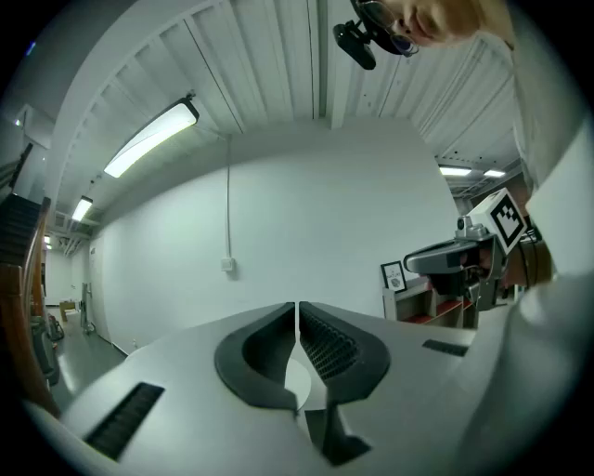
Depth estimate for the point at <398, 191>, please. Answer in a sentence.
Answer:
From the viewpoint of this photo, the point at <398, 191> is 78.1 cm away.
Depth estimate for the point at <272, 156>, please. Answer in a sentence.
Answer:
From the viewpoint of this photo, the point at <272, 156> is 87.6 cm away.
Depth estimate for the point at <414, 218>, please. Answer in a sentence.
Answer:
From the viewpoint of this photo, the point at <414, 218> is 74.6 cm away.
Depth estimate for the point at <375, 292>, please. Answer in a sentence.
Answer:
From the viewpoint of this photo, the point at <375, 292> is 69.5 cm away.
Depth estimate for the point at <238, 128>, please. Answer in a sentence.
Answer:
From the viewpoint of this photo, the point at <238, 128> is 87.4 cm away.
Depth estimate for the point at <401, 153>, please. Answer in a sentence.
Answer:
From the viewpoint of this photo, the point at <401, 153> is 82.1 cm away.
